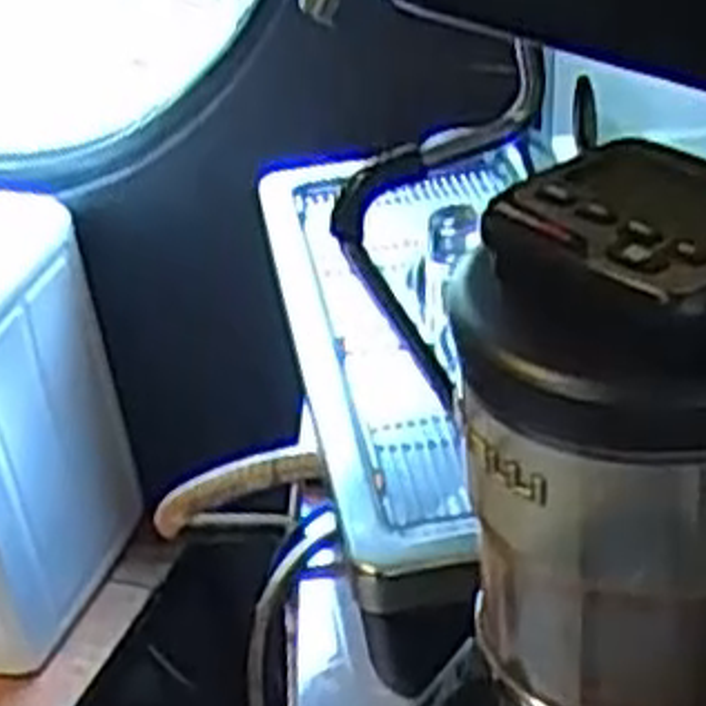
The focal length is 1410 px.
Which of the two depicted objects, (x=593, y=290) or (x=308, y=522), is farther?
(x=308, y=522)

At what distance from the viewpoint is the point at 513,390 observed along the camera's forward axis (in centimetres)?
37.9

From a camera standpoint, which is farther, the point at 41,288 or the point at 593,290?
the point at 41,288

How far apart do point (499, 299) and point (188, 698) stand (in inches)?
61.34

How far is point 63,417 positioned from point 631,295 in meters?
1.18

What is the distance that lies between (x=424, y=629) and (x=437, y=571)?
0.132ft

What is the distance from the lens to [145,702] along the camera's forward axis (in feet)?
6.10

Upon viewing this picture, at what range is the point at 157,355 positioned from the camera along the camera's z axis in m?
1.45

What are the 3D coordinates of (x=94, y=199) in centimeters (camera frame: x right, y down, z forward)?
(-25.4, -14.9, 143.3)

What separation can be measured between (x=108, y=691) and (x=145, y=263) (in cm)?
73.1

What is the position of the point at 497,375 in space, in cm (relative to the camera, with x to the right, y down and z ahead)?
(4.0, 0.6, 38.6)

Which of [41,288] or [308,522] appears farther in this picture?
[41,288]

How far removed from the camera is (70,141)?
4.885ft

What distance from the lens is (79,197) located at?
4.751ft

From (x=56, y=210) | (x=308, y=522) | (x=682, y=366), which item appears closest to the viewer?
(x=682, y=366)

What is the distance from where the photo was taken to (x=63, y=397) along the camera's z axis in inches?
57.92

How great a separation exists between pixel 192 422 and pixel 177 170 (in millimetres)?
287

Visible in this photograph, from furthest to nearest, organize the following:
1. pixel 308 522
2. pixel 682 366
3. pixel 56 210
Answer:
pixel 56 210, pixel 308 522, pixel 682 366

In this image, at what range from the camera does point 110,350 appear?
1496mm

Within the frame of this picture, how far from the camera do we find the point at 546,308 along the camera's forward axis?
1.250 ft

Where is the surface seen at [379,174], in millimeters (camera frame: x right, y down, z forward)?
(10, -66, 543)

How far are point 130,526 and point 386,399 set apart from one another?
2.655 ft

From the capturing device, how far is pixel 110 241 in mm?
1433
